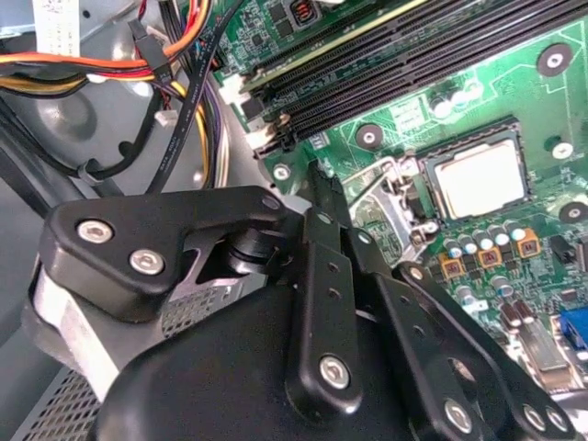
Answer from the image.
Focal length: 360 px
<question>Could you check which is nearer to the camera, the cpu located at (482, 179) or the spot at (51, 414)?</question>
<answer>spot at (51, 414)</answer>
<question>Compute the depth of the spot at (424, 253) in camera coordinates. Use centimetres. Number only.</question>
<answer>19.1</answer>
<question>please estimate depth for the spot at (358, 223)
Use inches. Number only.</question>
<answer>7.3</answer>
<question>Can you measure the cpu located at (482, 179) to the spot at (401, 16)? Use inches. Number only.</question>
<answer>3.0</answer>
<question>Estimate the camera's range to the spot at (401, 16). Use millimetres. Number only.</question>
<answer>129</answer>
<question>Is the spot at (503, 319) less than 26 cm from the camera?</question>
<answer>yes</answer>
